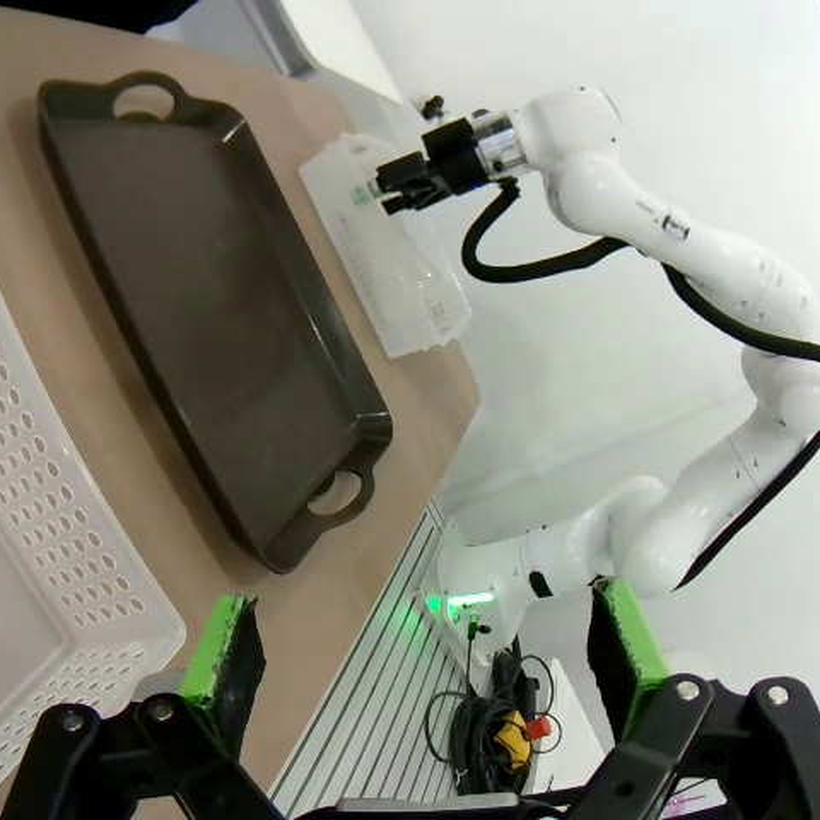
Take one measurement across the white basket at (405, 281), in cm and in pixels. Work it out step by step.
True span ≈ 27.8 cm
Edges: (337, 142), (436, 346)
Apparent span = √((436 - 337)² + (346 - 142)²) = 227 px
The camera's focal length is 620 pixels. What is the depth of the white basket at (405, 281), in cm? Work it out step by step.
Distance = focal length · true span / apparent span = 620 · 27.8 / 227 = 75.9 cm
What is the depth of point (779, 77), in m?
1.187
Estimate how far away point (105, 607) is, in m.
0.267
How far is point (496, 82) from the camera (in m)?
1.403
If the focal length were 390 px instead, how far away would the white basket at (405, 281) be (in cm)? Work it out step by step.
Distance = focal length · true span / apparent span = 390 · 27.8 / 227 = 47.8 cm
